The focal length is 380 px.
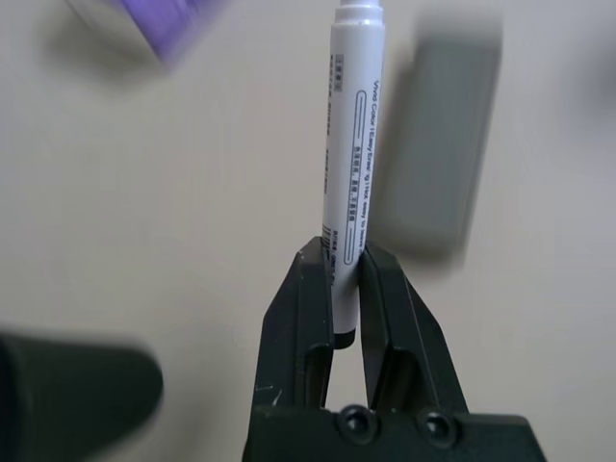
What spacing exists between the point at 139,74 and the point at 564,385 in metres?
0.40

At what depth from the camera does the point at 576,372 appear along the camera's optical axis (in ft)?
0.75

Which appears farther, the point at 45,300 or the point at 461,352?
the point at 45,300

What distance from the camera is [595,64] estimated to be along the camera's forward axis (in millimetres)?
279

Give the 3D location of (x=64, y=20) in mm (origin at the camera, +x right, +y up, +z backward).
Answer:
(-233, 205, -359)

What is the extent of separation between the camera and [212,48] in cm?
32.8

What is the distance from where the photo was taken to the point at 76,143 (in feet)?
1.05

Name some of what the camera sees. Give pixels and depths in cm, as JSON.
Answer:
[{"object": "white marker pen", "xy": [352, 154], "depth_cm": 10.3}]

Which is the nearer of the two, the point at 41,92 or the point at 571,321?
the point at 571,321

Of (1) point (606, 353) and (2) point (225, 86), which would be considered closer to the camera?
(1) point (606, 353)

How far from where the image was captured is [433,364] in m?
0.08

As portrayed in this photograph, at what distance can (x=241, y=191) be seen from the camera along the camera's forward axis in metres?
0.29

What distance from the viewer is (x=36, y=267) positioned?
294 mm

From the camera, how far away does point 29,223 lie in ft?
1.00

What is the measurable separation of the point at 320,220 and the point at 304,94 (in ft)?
0.35

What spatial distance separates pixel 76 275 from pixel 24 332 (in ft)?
0.18

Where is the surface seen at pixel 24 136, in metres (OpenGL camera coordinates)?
(-0.248, 0.086, -0.329)

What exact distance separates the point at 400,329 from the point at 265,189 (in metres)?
0.21
